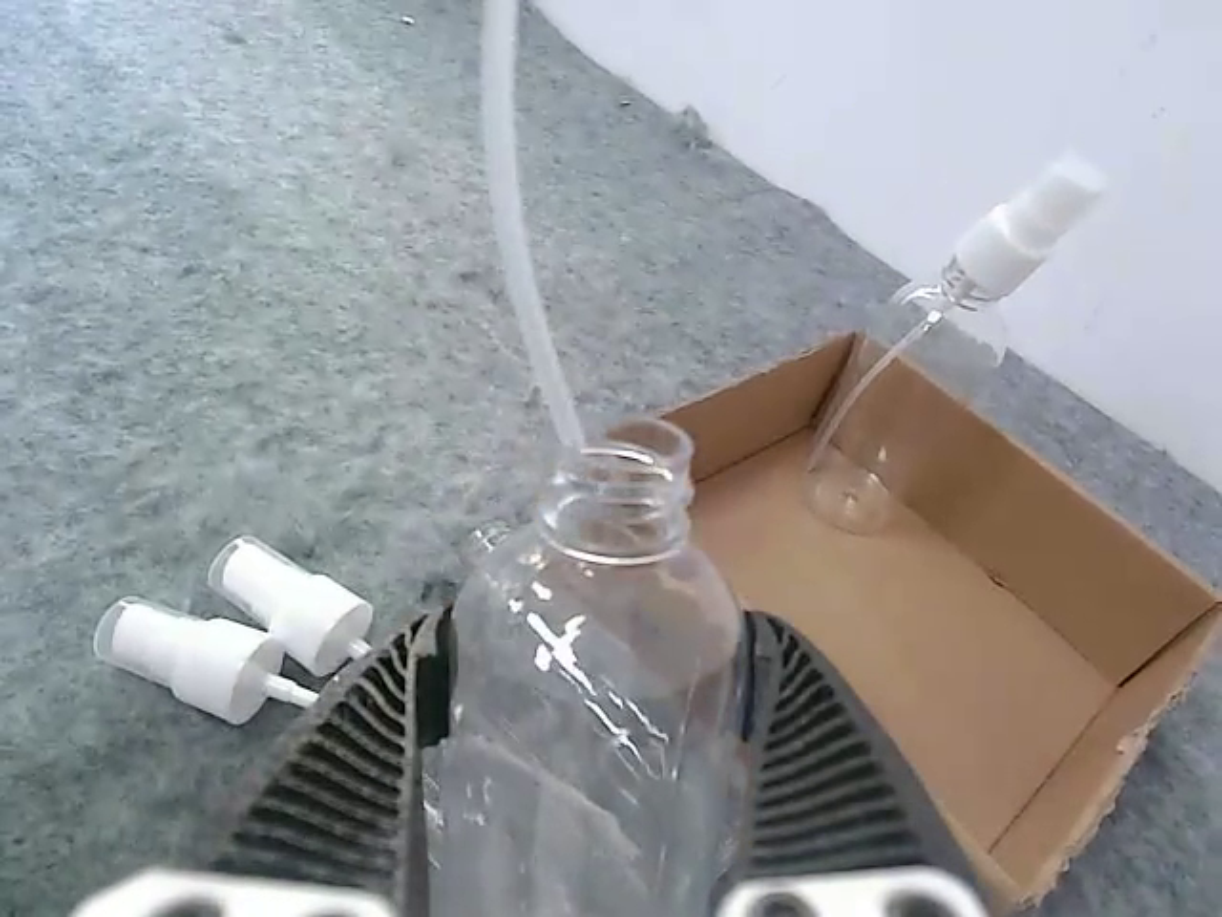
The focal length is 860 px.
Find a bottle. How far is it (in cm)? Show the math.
Location: (592, 763)
Endpoints: (457, 668), (739, 668)
Span in pixels = 739 − 457 = 282 px
Actual span ≈ 4.0 cm
Distance from the camera = focal length × actual span / span in pixels = 860 × 4.0 / 282 = 12.2 cm
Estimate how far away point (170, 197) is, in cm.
40.3
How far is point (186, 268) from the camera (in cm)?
37.4
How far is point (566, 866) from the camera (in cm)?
12.3
